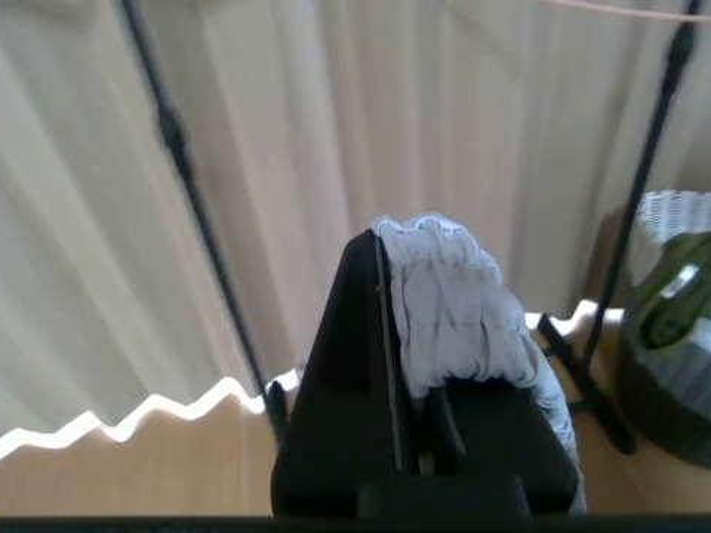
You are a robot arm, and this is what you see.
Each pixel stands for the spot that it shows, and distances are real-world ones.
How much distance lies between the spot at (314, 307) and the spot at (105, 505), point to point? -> About 70.1 centimetres, straight-line.
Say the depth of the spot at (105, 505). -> I'd estimate 111.8 centimetres.
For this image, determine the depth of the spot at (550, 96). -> Looks like 81.2 centimetres.
